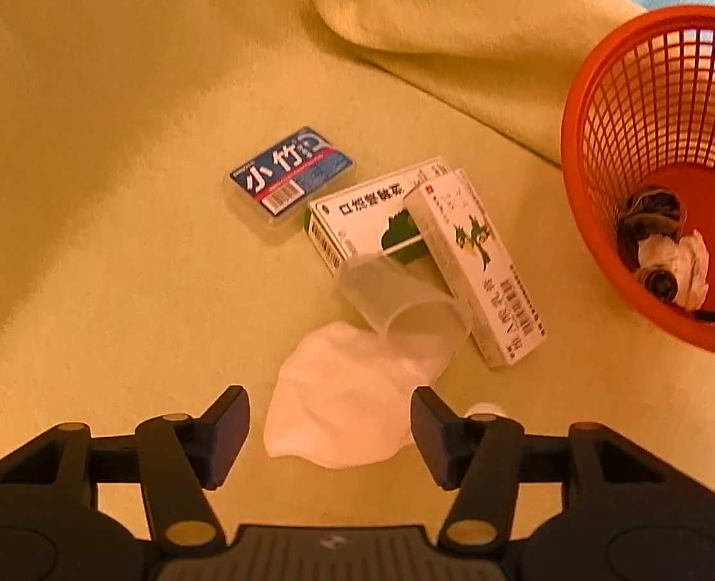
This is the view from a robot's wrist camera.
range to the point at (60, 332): 238 millimetres.
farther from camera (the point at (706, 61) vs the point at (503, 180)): The point at (503, 180).
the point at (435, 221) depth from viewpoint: 268 millimetres.
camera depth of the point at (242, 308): 268 millimetres.
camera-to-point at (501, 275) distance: 276 millimetres.
